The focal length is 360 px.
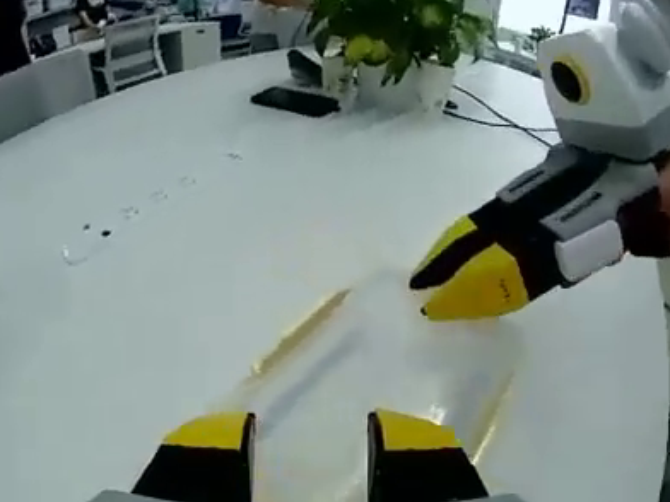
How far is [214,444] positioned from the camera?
3.23 inches

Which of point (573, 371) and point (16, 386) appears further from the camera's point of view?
point (573, 371)

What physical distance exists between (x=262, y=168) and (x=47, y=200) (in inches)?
12.13

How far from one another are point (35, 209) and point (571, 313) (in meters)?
0.641

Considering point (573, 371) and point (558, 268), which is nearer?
point (558, 268)

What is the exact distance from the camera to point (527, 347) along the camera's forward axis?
265mm

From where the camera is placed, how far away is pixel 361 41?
1.745 ft

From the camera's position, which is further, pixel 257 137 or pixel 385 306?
pixel 257 137

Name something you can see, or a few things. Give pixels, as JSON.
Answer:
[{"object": "clear container", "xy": [368, 407]}]

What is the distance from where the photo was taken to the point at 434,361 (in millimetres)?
253

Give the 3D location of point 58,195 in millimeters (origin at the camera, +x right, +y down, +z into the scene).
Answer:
(-372, -75, 382)

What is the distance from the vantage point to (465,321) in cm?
28.3

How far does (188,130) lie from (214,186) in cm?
20.8

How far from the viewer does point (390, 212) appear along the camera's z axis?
1.299ft

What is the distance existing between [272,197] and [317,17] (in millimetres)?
424

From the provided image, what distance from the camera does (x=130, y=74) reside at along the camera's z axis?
7.747 ft

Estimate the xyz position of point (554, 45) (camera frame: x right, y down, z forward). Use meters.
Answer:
(0.111, -0.101, 0.133)

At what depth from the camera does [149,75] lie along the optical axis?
248.0cm
